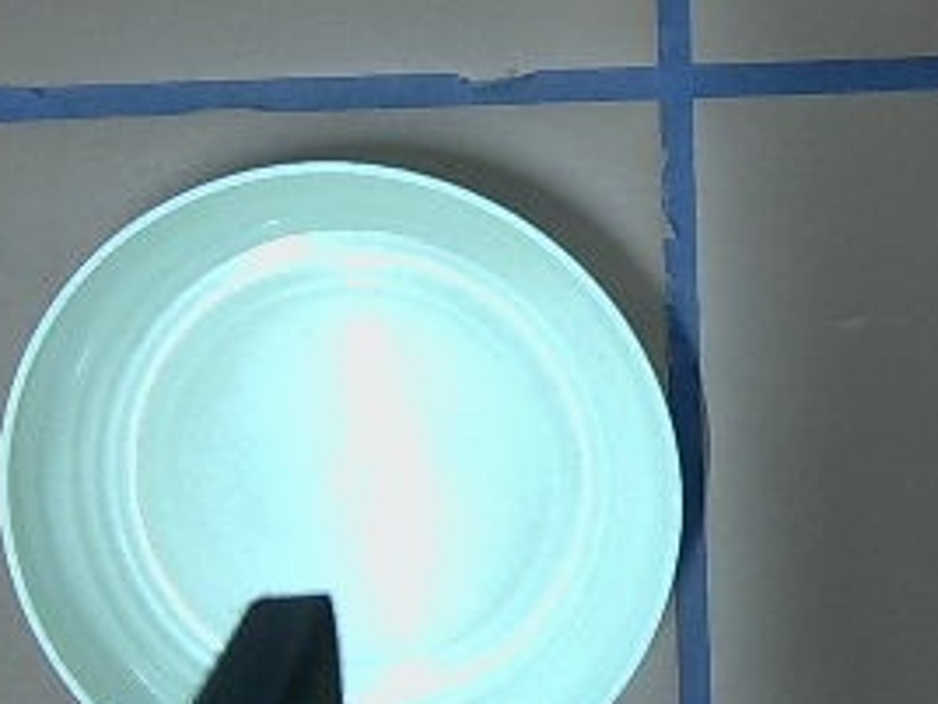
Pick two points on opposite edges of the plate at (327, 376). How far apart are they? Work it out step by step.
True span ≈ 19.8 cm
Opposite edges: (15, 380), (669, 587)
Span in the image = √((669 - 15)² + (587 - 380)²) = 686 px
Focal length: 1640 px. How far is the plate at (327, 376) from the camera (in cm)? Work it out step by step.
Depth = focal length · true span / span in the image = 1640 · 19.8 / 686 = 47.3 cm
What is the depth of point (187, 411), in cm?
48.4
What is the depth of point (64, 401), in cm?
47.7
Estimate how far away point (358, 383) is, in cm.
48.2
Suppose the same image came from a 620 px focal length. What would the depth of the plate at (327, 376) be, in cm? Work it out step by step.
Depth = focal length · true span / span in the image = 620 · 19.8 / 686 = 17.9 cm
